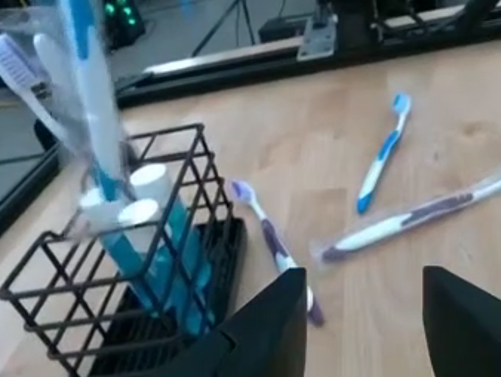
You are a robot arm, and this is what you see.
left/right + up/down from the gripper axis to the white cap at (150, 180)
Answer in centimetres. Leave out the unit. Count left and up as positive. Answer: [10.7, -3.0]
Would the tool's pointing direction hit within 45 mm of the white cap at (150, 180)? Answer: No
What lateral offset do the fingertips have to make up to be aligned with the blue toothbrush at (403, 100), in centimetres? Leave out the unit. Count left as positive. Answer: -8.0
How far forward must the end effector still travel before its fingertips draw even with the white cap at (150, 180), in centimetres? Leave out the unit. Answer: 16.9
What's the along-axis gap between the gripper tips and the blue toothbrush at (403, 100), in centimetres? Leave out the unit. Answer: 41.5
